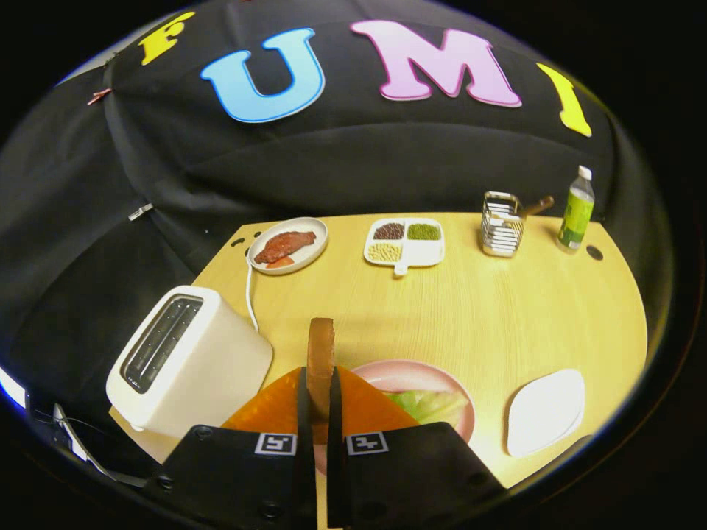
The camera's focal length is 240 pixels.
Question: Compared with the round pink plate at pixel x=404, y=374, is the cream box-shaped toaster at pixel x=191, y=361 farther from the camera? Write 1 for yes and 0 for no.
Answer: 0

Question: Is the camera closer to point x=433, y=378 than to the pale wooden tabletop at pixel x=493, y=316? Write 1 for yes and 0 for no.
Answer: 1

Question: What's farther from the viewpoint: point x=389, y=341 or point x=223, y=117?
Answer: point x=223, y=117

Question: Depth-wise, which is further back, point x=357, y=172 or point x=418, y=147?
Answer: point x=357, y=172

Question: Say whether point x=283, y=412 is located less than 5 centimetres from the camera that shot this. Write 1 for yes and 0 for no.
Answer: 0

